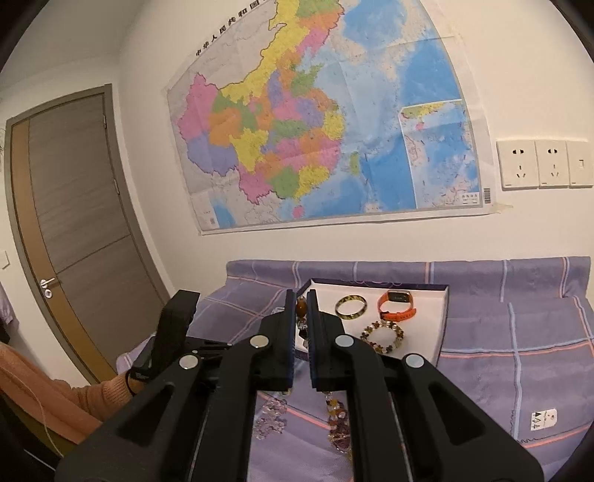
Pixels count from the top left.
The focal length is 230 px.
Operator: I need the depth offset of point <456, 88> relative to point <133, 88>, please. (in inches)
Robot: -23.3 in
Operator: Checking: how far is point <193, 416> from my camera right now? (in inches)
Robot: 1.9 in
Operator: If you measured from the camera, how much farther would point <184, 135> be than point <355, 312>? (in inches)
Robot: 12.0 in
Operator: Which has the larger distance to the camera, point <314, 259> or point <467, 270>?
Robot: point <314, 259>
